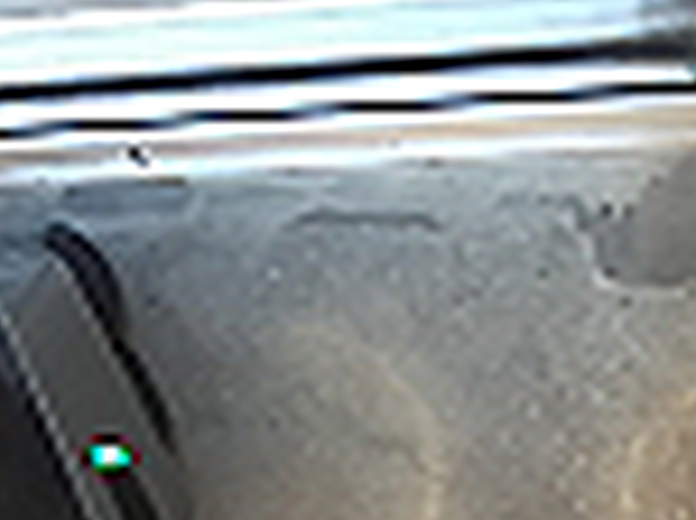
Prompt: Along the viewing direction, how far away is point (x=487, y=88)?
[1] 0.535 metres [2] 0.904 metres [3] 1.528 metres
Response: [2]

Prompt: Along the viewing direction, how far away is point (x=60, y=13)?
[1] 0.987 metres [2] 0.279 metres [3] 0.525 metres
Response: [1]

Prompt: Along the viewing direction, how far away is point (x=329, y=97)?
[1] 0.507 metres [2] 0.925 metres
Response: [2]

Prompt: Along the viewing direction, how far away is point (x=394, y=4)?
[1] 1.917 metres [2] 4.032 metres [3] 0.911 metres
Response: [3]

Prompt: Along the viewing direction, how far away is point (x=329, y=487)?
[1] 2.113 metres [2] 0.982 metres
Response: [2]

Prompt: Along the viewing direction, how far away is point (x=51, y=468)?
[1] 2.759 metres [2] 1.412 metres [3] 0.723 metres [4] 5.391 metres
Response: [3]

